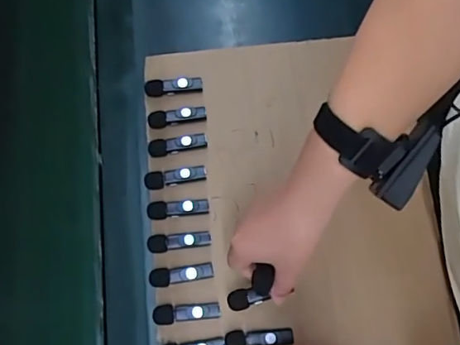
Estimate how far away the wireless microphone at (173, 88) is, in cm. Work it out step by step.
Opposite edges: (144, 89), (202, 84)
True size parallel to the image plane ≈ 6.7 cm
Apparent size = √((202 − 144)² + (89 − 84)²) = 58 px
Focal length ≈ 500 px
Depth = focal length × true size ÷ apparent size = 500 × 6.7 ÷ 58 = 57.8 cm
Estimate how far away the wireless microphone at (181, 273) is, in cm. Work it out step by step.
Opposite edges: (148, 279), (213, 272)
True size parallel to the image plane ≈ 6.7 cm
Apparent size = √((213 − 148)² + (279 − 272)²) = 65 px
Depth = focal length × true size ÷ apparent size = 500 × 6.7 ÷ 65 = 51.5 cm
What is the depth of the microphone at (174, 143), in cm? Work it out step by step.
Opposite edges: (148, 149), (206, 140)
True size parallel to the image plane ≈ 6.5 cm
Apparent size = √((206 − 148)² + (149 − 140)²) = 59 px
Depth = focal length × true size ÷ apparent size = 500 × 6.5 ÷ 59 = 55.1 cm
